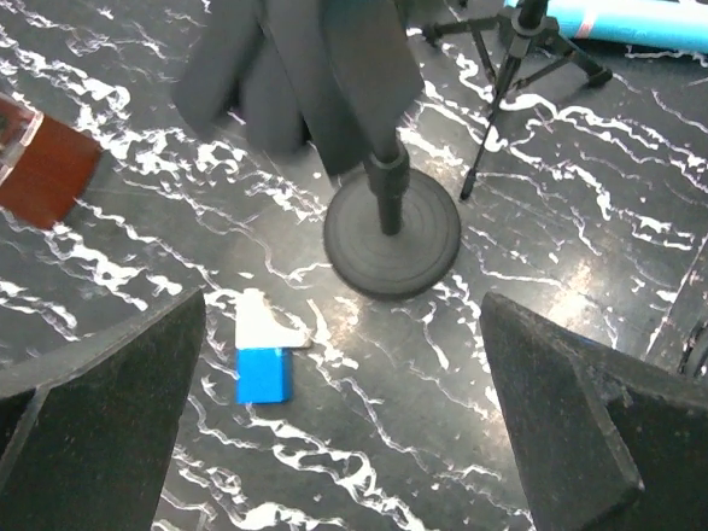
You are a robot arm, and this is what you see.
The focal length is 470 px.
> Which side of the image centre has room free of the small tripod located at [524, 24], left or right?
Left
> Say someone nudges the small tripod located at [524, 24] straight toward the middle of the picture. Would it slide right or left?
Left
